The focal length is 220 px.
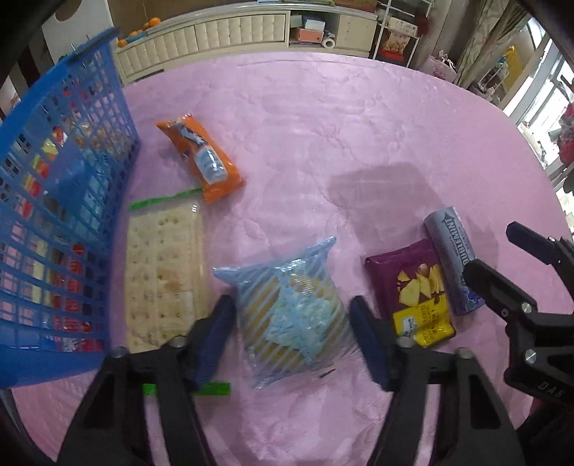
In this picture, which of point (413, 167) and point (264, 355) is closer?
point (264, 355)

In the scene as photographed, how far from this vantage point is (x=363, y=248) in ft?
0.42

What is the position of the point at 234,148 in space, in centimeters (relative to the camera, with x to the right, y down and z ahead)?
(-4.2, -7.0, 15.3)

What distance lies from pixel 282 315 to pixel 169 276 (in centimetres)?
6.2

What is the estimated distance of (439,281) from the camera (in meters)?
0.11

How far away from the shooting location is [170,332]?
9.2 centimetres

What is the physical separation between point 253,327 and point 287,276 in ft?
0.10

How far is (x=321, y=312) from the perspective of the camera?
0.318 feet

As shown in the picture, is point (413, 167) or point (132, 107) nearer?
point (413, 167)

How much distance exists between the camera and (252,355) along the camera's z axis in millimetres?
97

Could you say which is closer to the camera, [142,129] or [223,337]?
[223,337]

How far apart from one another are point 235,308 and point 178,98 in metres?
0.23

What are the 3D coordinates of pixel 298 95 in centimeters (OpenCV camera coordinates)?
(0.9, -14.6, 18.7)

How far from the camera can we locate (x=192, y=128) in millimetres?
131

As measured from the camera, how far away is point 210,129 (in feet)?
0.53

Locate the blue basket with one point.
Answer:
[53,214]

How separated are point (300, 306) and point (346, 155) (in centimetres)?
11.9

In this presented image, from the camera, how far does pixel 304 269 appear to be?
4.18 inches
